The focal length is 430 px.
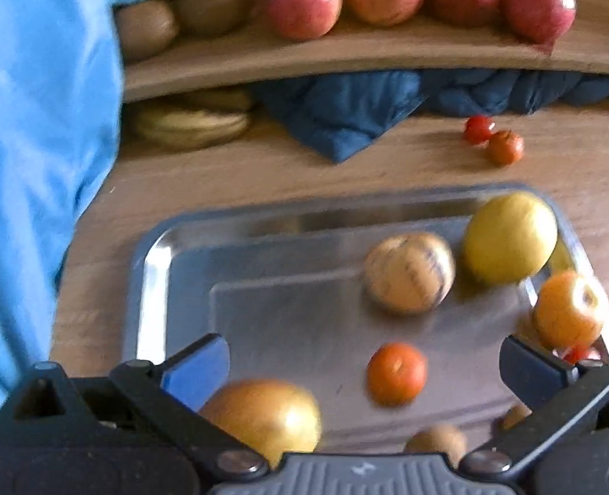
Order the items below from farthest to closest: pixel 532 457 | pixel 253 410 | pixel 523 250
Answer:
pixel 523 250, pixel 253 410, pixel 532 457

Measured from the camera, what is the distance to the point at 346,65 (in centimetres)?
30.5

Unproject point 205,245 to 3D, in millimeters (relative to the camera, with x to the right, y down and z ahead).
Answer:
(-70, -1, 296)

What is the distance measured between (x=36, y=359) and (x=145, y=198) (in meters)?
0.154

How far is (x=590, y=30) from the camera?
0.321 meters

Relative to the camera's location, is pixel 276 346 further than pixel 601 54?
No

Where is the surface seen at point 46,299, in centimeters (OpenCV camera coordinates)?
(-18.6, 3.7, 26.4)

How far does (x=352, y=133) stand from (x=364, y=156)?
0.067ft

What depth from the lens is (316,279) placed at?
278 mm

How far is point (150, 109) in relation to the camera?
0.340 meters

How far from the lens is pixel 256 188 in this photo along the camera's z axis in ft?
1.068

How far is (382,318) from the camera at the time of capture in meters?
0.261

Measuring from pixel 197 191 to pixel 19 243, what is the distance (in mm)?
146

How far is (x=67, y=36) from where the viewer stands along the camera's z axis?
0.791 ft

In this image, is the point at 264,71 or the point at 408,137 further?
the point at 408,137

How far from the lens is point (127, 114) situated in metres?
0.352

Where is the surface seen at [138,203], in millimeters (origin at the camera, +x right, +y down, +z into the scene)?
(-135, -34, 326)

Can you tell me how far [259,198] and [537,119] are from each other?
265 mm

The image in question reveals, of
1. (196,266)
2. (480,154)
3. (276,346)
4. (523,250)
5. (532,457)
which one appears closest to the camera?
(532,457)

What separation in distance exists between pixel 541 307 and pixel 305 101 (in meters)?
0.234

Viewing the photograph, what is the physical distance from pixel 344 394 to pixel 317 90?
0.742 feet

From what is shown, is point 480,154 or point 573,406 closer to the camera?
point 573,406

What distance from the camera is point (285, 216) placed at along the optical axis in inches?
11.44
